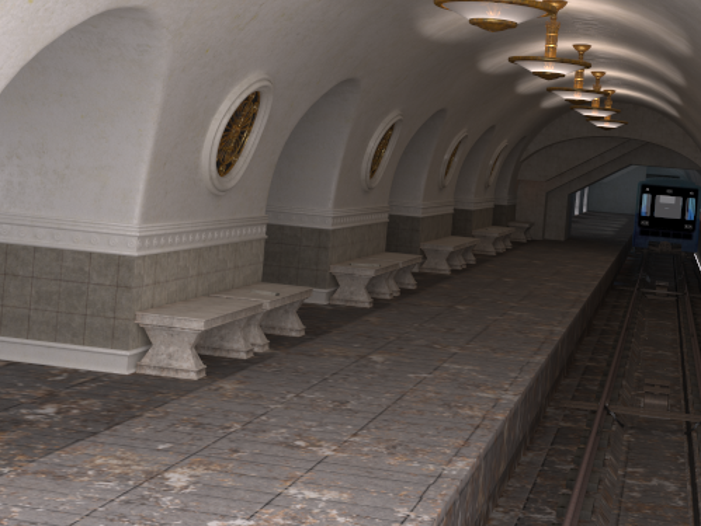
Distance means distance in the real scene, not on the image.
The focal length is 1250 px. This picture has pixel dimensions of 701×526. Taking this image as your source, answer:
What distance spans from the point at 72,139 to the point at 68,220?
675mm

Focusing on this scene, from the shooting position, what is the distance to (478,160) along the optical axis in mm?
27557

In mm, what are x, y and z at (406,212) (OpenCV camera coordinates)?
(996, -896, 22068)

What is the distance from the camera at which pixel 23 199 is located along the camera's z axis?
1062 cm

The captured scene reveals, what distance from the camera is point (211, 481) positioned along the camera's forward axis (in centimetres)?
735

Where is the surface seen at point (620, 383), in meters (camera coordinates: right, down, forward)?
(3.81, 1.71, 17.52)

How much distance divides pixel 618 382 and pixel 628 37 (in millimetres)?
4877

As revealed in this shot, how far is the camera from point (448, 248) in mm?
22008

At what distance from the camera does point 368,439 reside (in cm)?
869

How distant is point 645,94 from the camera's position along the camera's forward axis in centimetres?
2755

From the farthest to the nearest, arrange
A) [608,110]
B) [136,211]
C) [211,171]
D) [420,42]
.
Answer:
[608,110], [420,42], [211,171], [136,211]

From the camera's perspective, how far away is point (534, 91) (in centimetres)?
2563

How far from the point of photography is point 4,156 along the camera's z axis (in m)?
10.6

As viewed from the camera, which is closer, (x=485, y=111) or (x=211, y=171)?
(x=211, y=171)

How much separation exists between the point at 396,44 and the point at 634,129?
783 inches

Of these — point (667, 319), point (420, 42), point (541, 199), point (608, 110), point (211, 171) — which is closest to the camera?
point (211, 171)

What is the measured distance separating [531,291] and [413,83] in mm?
4708

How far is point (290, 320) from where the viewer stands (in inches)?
523

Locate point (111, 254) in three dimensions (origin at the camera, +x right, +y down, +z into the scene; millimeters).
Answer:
(-1954, -76, 10452)

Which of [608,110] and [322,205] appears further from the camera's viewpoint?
[608,110]

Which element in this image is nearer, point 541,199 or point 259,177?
point 259,177

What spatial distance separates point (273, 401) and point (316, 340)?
132 inches

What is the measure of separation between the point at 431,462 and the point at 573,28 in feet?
34.6
